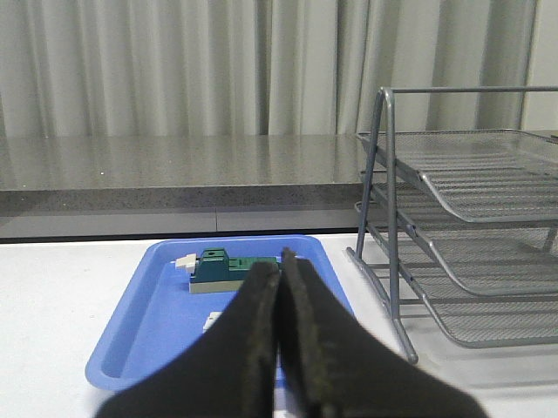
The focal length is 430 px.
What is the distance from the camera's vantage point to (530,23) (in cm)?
118.9

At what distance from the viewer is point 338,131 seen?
1.288 meters

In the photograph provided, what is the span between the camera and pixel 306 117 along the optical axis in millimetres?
1254

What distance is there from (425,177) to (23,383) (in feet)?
1.448

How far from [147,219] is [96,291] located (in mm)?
191

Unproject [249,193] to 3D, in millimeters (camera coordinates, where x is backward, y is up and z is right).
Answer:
(-753, -7, -53)

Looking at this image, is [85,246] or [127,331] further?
[85,246]

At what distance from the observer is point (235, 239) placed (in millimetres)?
687

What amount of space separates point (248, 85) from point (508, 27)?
2.433 feet

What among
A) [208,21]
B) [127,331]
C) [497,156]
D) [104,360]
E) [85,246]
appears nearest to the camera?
[104,360]

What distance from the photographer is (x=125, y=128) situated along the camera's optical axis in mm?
1307

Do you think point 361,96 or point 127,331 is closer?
point 127,331

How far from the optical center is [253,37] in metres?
1.188

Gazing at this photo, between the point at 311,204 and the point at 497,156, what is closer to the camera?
the point at 497,156

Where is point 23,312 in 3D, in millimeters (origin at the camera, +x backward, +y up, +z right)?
(-544, -155, -323)

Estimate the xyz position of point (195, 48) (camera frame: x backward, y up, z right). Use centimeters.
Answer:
(-121.4, 40.0, -23.7)

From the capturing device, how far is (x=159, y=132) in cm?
128.8

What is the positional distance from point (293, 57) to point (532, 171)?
2.611 ft

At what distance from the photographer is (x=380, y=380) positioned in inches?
2.53

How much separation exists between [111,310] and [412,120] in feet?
3.186

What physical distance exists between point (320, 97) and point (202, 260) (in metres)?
0.793

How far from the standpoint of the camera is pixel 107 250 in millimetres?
723

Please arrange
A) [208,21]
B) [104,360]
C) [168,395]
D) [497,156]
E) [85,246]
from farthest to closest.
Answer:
[208,21] > [85,246] > [497,156] > [104,360] > [168,395]
